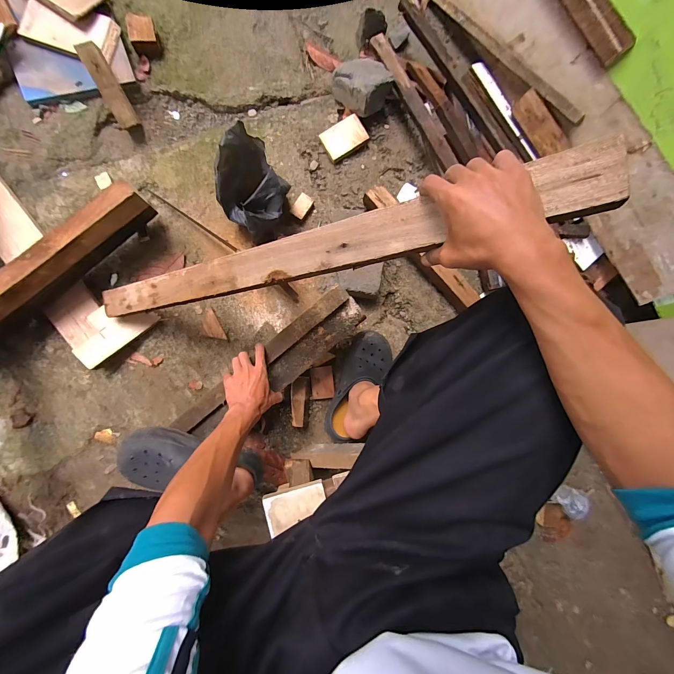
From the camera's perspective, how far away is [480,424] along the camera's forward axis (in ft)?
1.035

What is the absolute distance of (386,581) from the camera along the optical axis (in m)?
0.311

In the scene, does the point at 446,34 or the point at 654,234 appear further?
the point at 446,34

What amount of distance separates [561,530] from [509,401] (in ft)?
2.644

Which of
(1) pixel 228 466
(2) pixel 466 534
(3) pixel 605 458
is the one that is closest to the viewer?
(3) pixel 605 458

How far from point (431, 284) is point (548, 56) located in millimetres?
593

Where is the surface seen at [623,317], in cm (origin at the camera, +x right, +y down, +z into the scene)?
(80.3, -5.3, 85.0)

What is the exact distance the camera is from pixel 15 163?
0.714 metres

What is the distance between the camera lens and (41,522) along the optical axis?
2.252 ft

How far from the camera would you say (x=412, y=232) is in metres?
0.350

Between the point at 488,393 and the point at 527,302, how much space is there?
0.098 meters

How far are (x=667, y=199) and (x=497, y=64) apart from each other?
0.526 metres

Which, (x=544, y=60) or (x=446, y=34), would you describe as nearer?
(x=544, y=60)

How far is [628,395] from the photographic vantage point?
23.7cm

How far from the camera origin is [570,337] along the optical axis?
25.3 cm

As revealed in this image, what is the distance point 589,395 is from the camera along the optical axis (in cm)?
25.2

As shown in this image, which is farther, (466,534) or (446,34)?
(446,34)

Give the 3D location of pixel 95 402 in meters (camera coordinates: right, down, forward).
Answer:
(-0.565, 0.152, 0.708)

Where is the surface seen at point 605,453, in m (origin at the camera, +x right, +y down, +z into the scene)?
(0.228, 0.099, 0.258)

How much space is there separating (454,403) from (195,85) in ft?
3.209

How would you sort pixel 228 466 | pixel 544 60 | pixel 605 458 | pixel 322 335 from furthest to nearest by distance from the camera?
pixel 544 60, pixel 322 335, pixel 228 466, pixel 605 458

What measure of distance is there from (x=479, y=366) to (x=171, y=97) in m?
0.998

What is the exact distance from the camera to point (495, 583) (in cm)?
34.4
